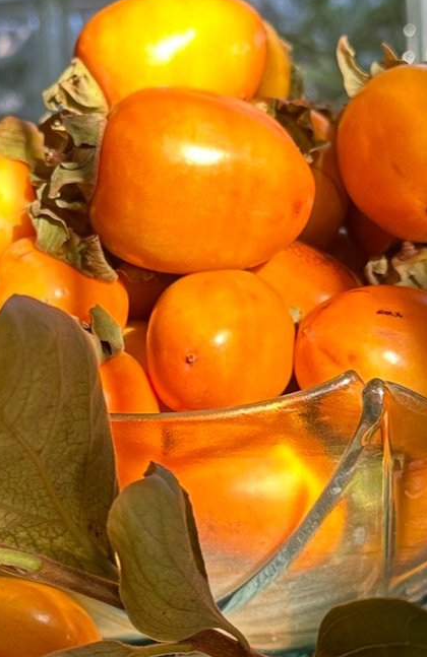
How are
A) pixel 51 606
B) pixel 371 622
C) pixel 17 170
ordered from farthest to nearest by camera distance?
pixel 17 170
pixel 51 606
pixel 371 622

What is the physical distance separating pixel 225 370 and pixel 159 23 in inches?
5.5

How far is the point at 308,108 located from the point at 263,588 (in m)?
0.19

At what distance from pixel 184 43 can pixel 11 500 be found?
9.6 inches

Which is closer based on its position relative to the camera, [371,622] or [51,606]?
[371,622]

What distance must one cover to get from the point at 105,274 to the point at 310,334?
0.23 ft

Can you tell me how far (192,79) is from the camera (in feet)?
1.72

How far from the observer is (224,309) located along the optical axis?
46 cm

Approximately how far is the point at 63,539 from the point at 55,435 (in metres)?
0.03

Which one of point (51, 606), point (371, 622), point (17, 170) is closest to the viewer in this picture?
point (371, 622)

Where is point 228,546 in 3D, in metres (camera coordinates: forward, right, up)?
(0.45, 0.00, -0.07)

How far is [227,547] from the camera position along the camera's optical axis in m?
0.45

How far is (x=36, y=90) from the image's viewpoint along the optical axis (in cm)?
225

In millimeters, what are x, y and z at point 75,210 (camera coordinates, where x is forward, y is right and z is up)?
(494, -46, 40)

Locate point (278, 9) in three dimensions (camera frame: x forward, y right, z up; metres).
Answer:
(2.08, 0.09, 0.45)

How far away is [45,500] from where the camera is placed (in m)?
0.33

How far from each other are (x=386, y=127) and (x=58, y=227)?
4.7 inches

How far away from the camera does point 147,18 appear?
1.73ft

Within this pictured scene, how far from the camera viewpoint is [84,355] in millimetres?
306

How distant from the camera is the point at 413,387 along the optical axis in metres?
0.47

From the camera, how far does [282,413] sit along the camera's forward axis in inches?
16.8
